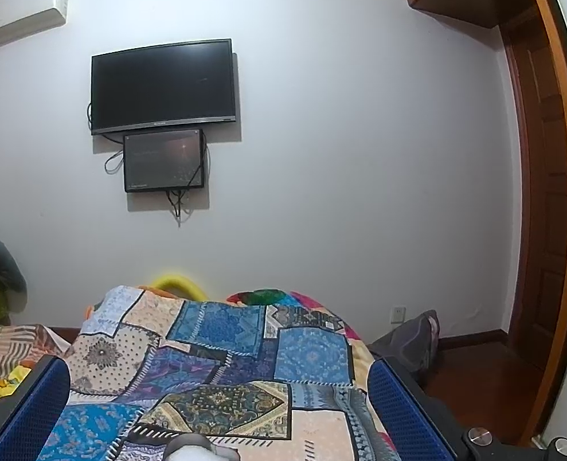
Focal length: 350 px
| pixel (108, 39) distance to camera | 1.545 meters |
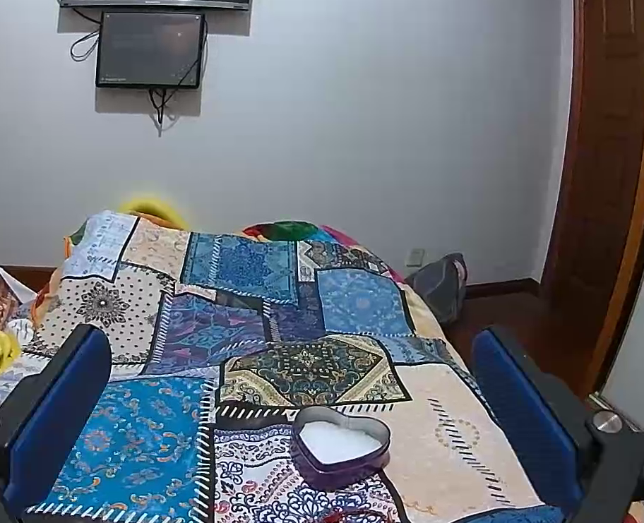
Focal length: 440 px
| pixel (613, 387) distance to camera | 1.181 meters |
